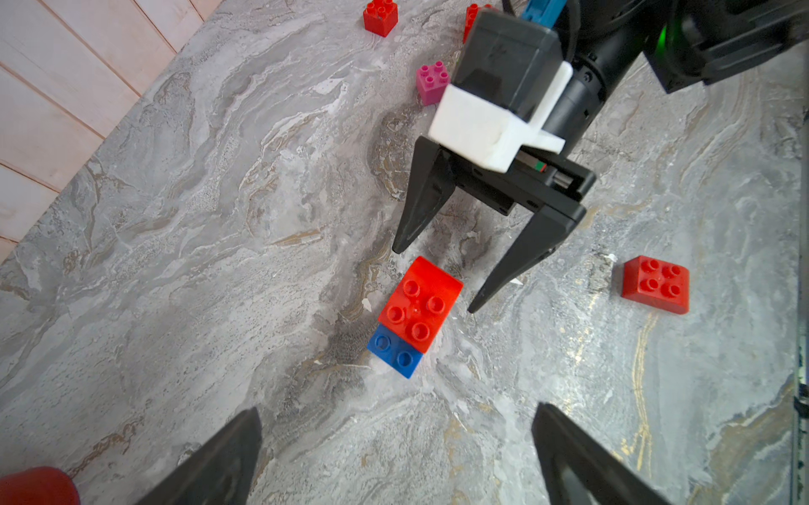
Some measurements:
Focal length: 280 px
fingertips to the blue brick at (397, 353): 2.7 inches
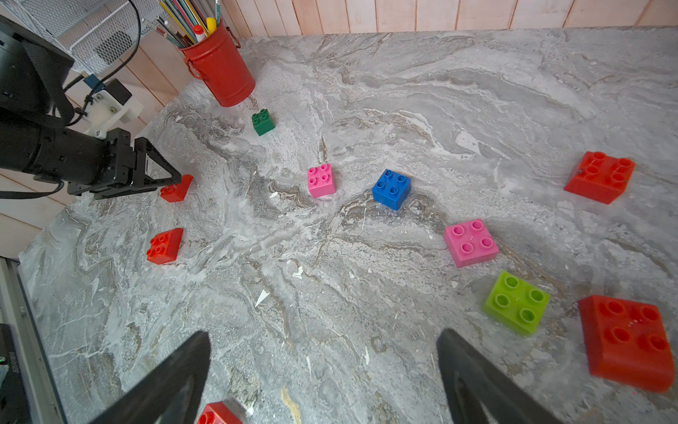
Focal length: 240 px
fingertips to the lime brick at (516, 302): 6.8 inches
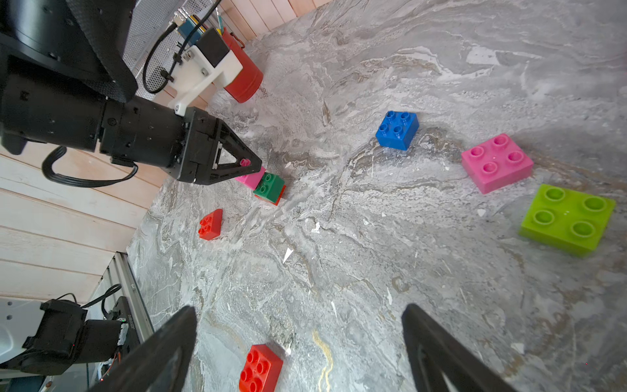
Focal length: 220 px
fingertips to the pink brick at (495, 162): 7.3 inches
